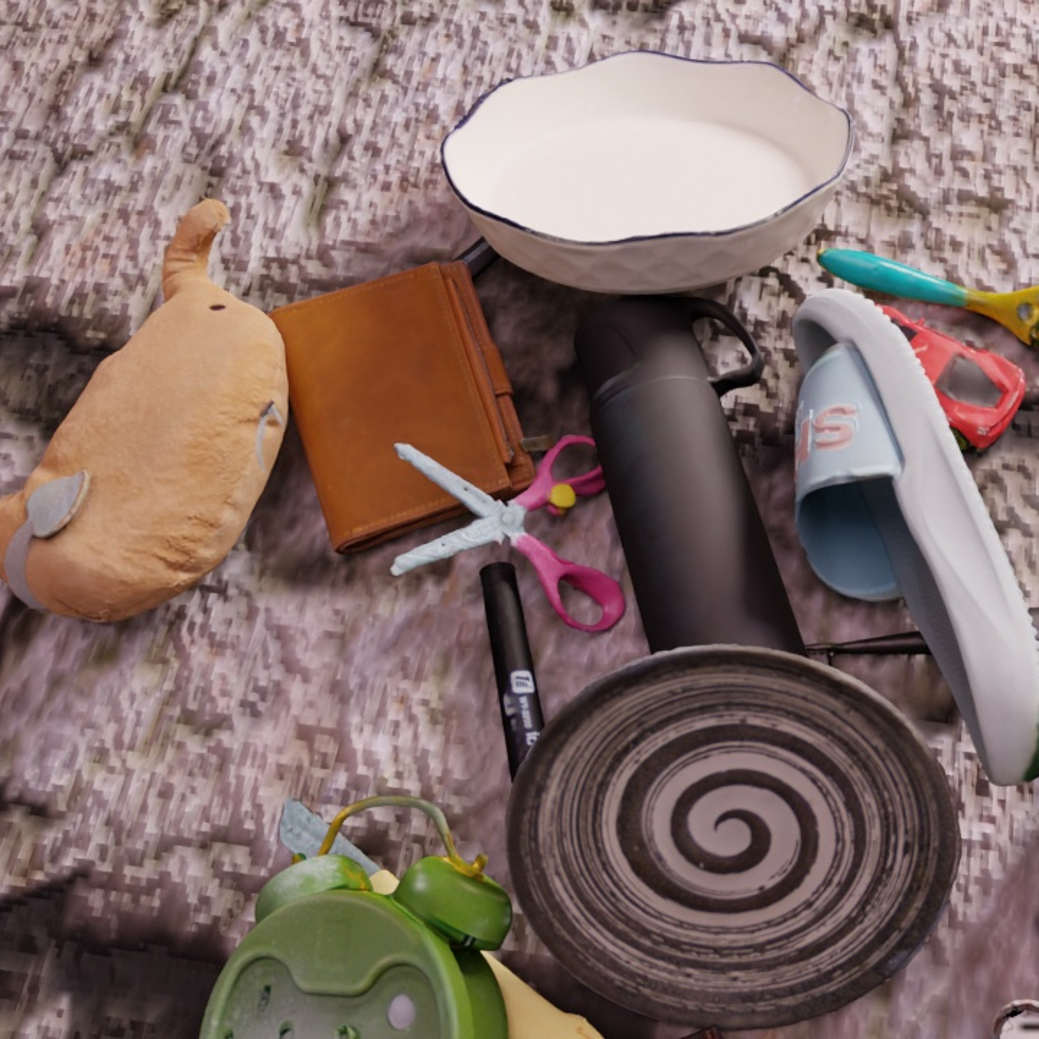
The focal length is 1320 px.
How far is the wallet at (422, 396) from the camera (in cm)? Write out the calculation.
Endpoints: (366, 281), (438, 522)
True size ≈ 12.6 cm
Size in the image = √((438 - 366)² + (522 - 281)²) = 252 px
Distance from the camera = focal length × true size / size in the image = 1320 × 12.6 / 252 = 66.0 cm
